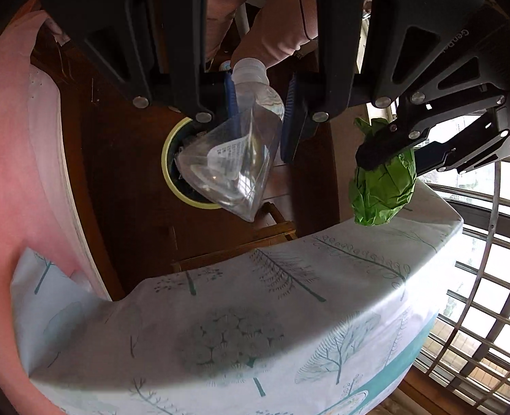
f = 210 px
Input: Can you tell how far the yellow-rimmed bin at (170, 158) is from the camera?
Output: The distance between the lens and the yellow-rimmed bin at (170, 158) is 49.4 cm.
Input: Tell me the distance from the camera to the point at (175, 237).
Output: The range from the camera to the point at (175, 237) is 71.3 cm.
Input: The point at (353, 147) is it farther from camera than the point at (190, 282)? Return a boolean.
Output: True
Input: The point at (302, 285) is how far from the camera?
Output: The point at (302, 285) is at a depth of 19.6 cm.
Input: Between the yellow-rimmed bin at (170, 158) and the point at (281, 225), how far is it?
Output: The segment joining the point at (281, 225) and the yellow-rimmed bin at (170, 158) has a length of 42.4 cm.
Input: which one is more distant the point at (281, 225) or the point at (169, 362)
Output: Depth comparison of the point at (281, 225) and the point at (169, 362): the farther is the point at (281, 225).
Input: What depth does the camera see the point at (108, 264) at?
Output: The depth of the point at (108, 264) is 49.9 cm.
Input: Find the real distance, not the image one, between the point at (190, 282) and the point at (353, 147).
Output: A straight line from the point at (190, 282) to the point at (353, 147) would be 71.6 cm long.
